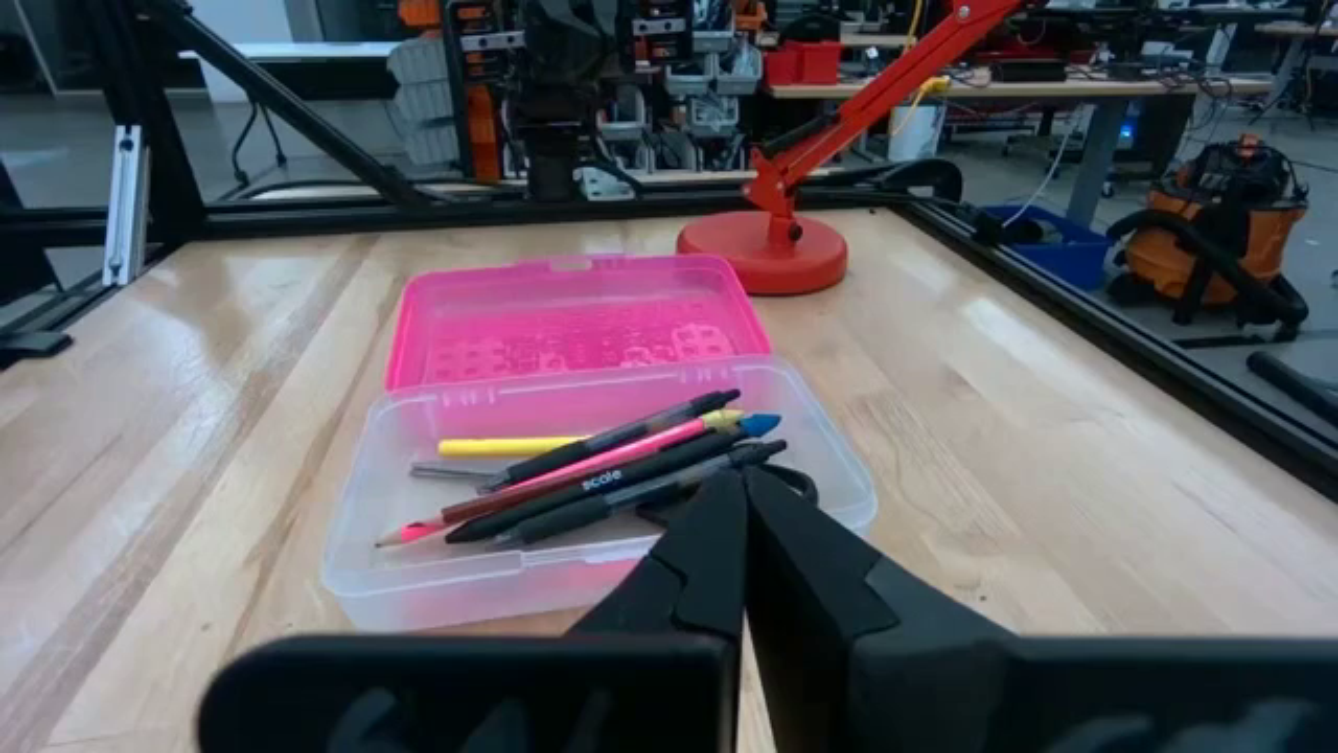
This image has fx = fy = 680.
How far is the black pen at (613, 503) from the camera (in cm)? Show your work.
True size ≈ 14.1 cm
Endpoints: (494, 543), (784, 446)
Size in the image = √((784 - 494)² + (543 - 446)²) = 306 px
Depth = focal length · true size / size in the image = 680 · 14.1 / 306 = 31.3 cm
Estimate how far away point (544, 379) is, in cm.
35.1
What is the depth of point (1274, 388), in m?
1.98
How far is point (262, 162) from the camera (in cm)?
346.1
